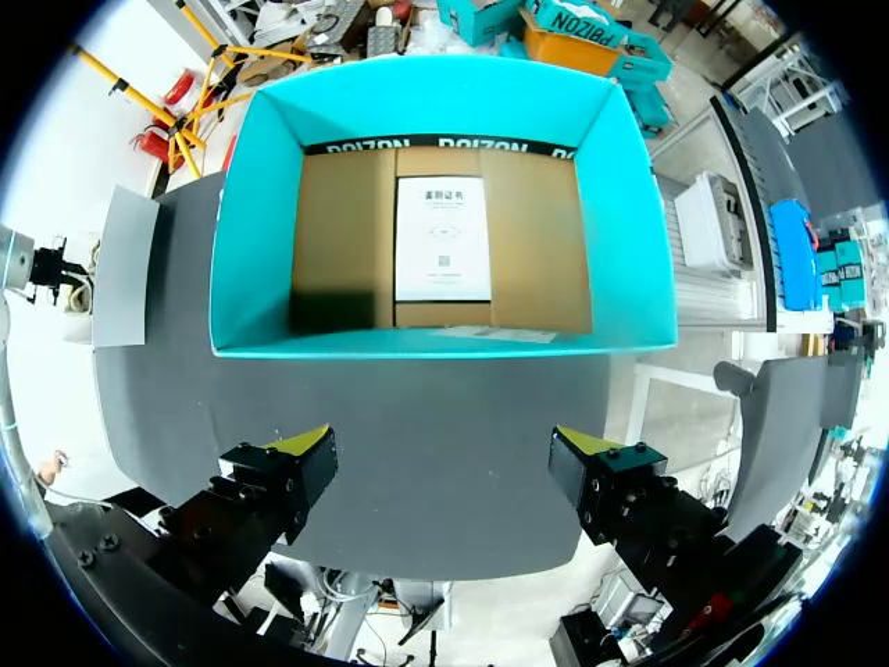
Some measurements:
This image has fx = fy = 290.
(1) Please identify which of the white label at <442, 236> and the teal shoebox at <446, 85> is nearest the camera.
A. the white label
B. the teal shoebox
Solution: B
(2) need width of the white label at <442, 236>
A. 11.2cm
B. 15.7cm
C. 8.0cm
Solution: A
